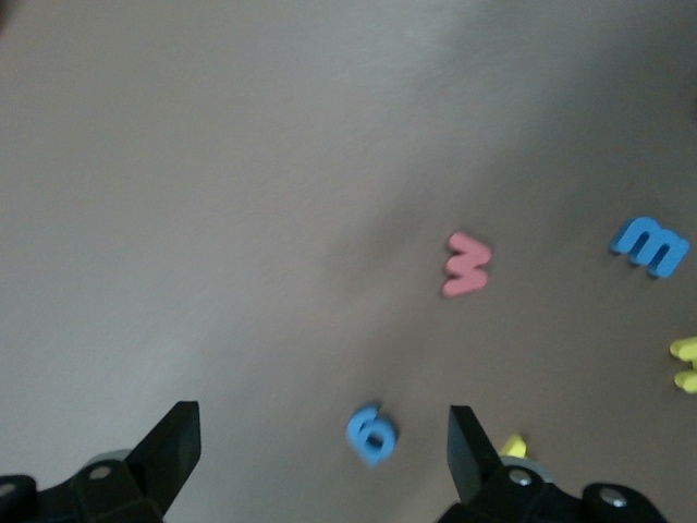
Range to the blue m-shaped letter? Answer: About 24.1 centimetres.
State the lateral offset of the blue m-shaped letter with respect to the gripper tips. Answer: Right by 18.1 centimetres.
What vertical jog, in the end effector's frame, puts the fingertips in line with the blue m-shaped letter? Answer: Up by 6.7 centimetres.
